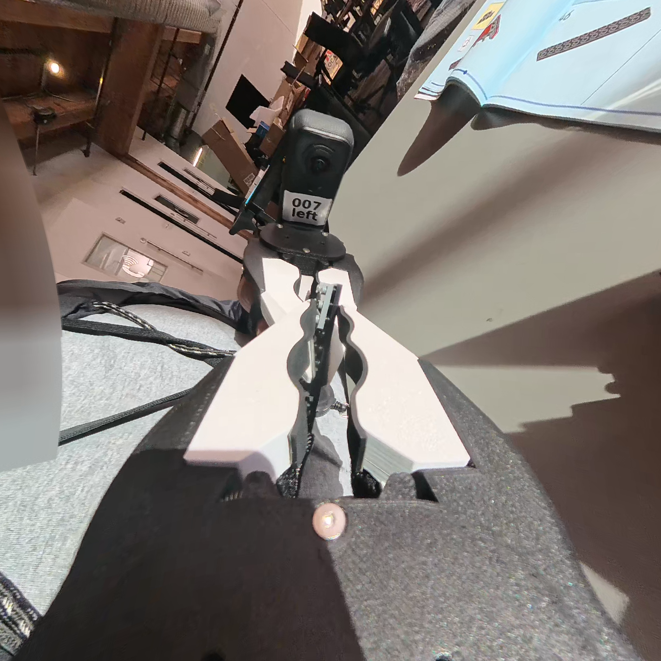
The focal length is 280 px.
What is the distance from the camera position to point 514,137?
0.20 m

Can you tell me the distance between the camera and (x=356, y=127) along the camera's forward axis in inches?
60.41

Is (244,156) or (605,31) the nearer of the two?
(605,31)

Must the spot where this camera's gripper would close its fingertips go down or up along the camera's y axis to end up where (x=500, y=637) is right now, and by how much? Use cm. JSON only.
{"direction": "down", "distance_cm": 5.8}

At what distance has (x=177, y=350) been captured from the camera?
25.0 centimetres

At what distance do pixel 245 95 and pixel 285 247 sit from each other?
4231mm

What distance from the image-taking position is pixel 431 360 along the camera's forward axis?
0.17 m

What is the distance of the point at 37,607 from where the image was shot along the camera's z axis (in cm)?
11.7

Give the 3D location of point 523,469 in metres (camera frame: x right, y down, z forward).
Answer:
(0.045, 0.032, 0.064)

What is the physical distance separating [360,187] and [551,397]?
36.4cm

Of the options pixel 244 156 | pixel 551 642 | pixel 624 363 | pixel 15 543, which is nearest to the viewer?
pixel 551 642

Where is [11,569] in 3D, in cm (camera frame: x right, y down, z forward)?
(-13.9, 10.4, 12.0)

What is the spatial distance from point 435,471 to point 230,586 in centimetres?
4.5

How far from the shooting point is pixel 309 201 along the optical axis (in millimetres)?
228

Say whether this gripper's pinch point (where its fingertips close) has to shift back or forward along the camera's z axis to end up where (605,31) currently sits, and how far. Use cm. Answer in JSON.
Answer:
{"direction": "forward", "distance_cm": 1.9}

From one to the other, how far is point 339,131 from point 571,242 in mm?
153

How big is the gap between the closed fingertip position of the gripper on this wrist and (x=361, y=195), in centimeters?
28.7

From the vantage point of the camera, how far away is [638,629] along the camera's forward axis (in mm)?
80

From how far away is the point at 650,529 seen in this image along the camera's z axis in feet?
0.28

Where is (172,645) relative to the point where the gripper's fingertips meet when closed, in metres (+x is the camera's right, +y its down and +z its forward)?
(-0.020, 0.057, -0.115)

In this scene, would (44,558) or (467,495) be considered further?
(44,558)

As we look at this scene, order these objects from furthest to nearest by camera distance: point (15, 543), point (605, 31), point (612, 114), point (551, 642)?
point (605, 31) → point (612, 114) → point (15, 543) → point (551, 642)

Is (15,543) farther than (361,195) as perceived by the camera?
No

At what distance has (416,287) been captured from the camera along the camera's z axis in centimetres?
21.5

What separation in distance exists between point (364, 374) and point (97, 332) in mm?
255

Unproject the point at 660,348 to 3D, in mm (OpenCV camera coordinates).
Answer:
(118, 6, 99)

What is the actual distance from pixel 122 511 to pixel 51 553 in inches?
5.20
